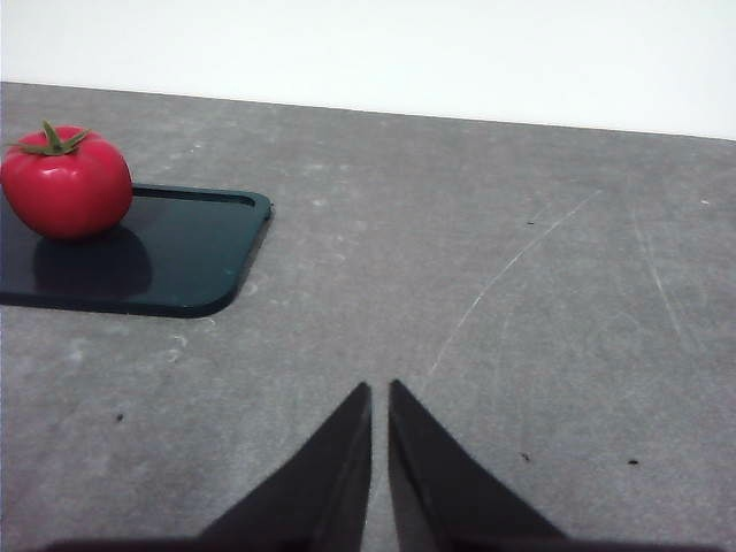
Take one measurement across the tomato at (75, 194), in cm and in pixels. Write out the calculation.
Real size ≈ 7.9 cm
Edges: (33, 134), (100, 230)
Apparent size = √((100 - 33)² + (230 - 134)²) = 117 px
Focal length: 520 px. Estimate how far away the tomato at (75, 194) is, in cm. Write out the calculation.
Distance from the camera = focal length × real size / apparent size = 520 × 7.9 / 117 = 35.1 cm
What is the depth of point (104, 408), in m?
0.254
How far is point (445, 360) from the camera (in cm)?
30.0
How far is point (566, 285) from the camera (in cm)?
37.5
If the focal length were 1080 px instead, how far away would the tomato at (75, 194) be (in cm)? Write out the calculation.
Distance from the camera = focal length × real size / apparent size = 1080 × 7.9 / 117 = 72.9 cm
